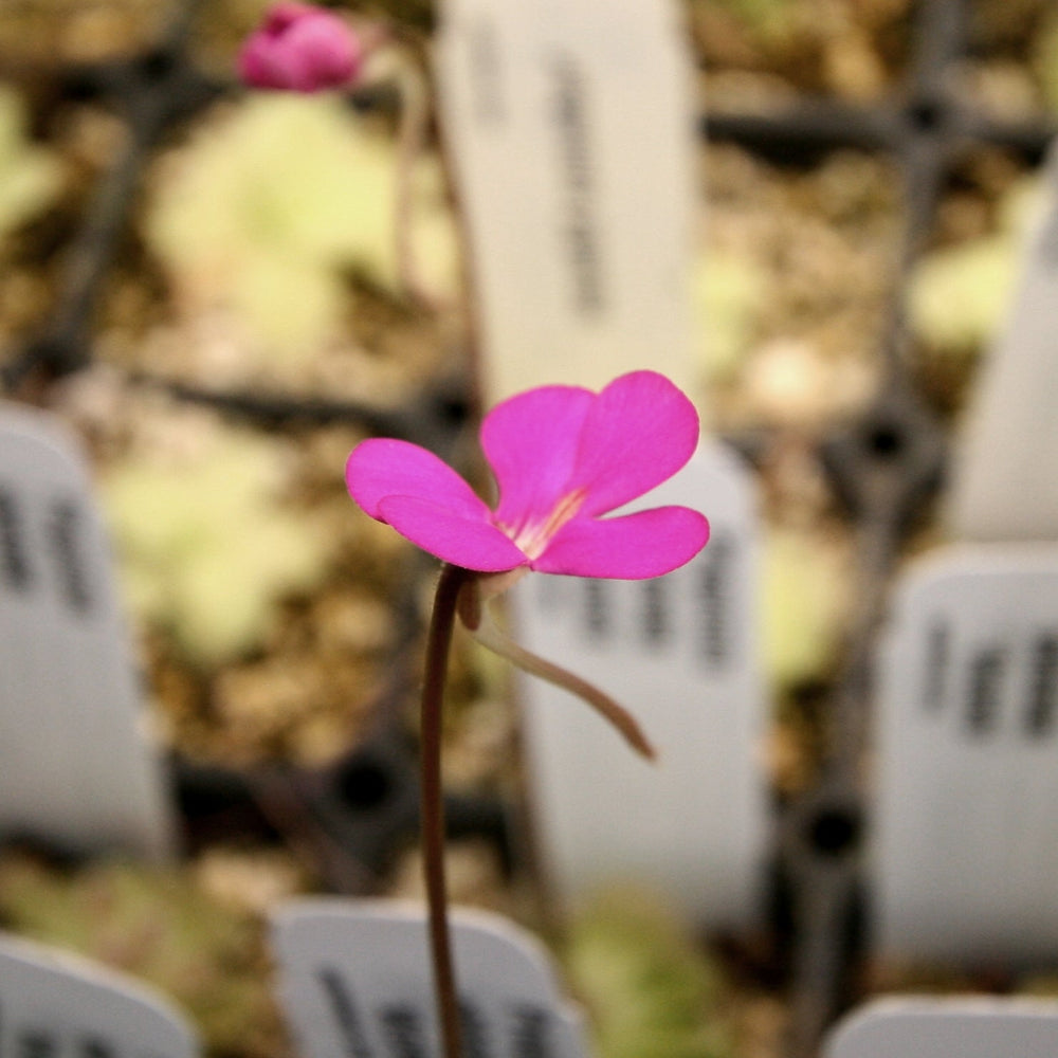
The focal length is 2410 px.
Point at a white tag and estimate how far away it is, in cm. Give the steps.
Pixel: (673, 700)
Edge pixels: (643, 878), (703, 447)
Span in the image = √((703 - 643)² + (878 - 447)²) = 435 px
Real span ≈ 4.0 cm
Distance from the camera = focal length × real span / span in the image = 2410 × 4.0 / 435 = 22.2 cm
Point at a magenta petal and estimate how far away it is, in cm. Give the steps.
Pixel: (627, 545)
Edge pixels: (530, 564), (708, 530)
Span in the image = √((708 - 530)² + (564 - 530)²) = 181 px
Real span ≈ 1.0 cm
Distance from the camera = focal length × real span / span in the image = 2410 × 1.0 / 181 = 13.3 cm
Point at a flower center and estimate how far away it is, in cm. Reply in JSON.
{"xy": [546, 526], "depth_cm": 14.0}
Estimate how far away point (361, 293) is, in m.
0.323
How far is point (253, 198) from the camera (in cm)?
32.2
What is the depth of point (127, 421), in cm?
30.9
